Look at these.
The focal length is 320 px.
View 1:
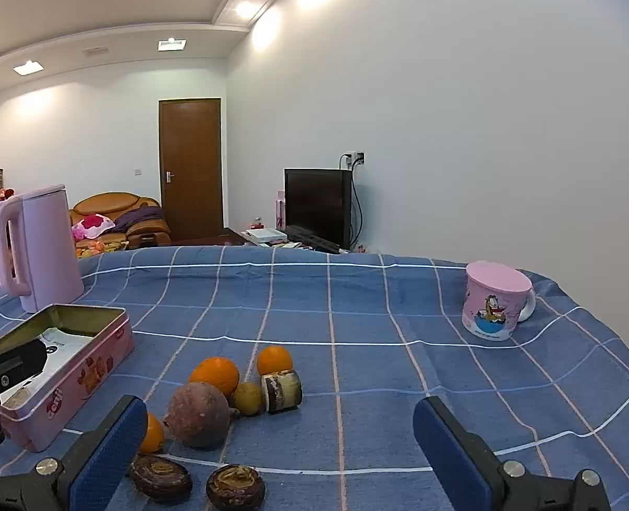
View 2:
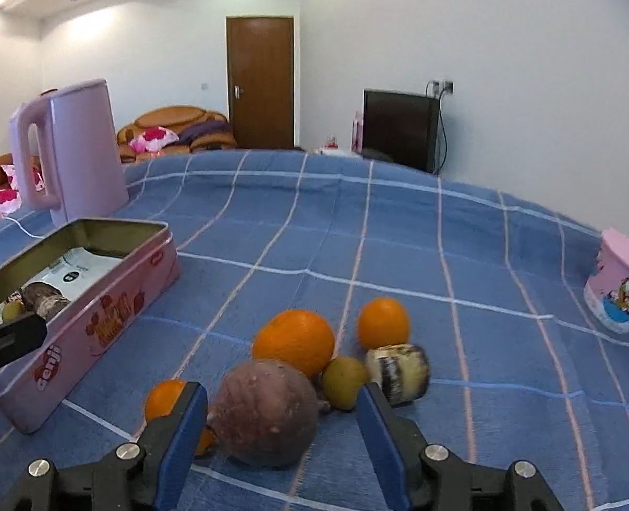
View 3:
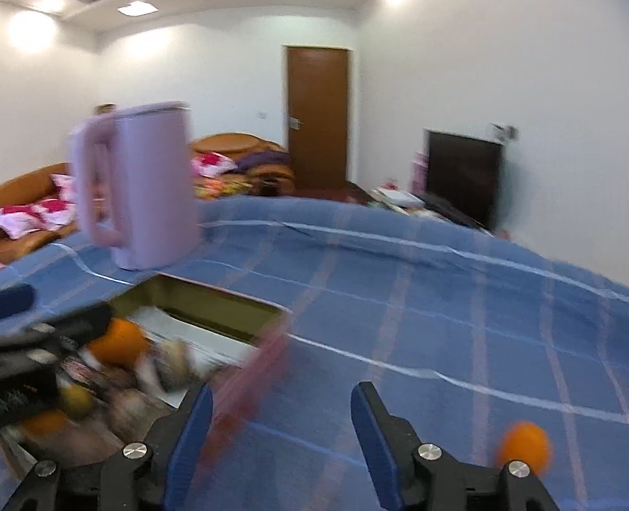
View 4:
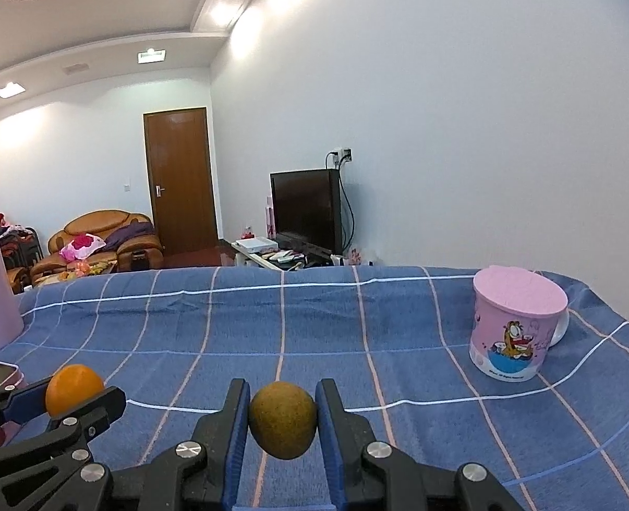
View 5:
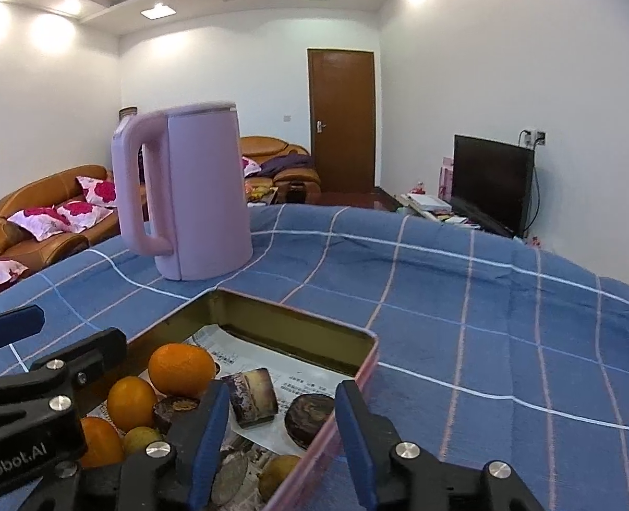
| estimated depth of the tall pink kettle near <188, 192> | 33.8 cm |
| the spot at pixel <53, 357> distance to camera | 8.6 cm |
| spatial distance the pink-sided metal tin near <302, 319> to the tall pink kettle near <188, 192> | 21.0 cm |
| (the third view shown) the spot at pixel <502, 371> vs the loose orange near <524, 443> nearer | the loose orange near <524, 443> |
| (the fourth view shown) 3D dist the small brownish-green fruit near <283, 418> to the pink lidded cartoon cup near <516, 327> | 23.1 cm |
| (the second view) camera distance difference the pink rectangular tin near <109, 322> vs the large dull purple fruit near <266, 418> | 7.5 cm |
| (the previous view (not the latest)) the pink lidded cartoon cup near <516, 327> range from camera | 23.4 cm |
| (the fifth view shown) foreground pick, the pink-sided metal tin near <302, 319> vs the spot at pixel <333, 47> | the pink-sided metal tin near <302, 319> |
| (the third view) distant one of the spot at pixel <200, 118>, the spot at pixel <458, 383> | the spot at pixel <200, 118> |
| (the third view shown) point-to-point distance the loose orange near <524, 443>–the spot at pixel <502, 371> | 10.3 cm |
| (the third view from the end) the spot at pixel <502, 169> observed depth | 131.2 cm |
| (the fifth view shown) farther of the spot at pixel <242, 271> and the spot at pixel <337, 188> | the spot at pixel <337, 188> |
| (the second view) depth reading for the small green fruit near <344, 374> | 15.8 cm |
